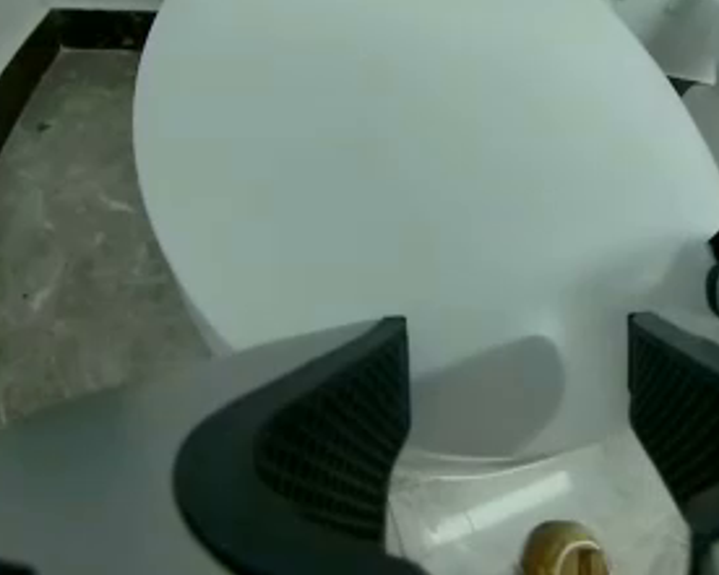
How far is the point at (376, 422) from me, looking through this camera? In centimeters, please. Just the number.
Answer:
9.7
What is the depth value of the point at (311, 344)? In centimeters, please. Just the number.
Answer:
9.2
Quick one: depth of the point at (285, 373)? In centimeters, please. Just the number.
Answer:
7.9
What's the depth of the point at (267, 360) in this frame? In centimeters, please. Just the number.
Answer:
8.5
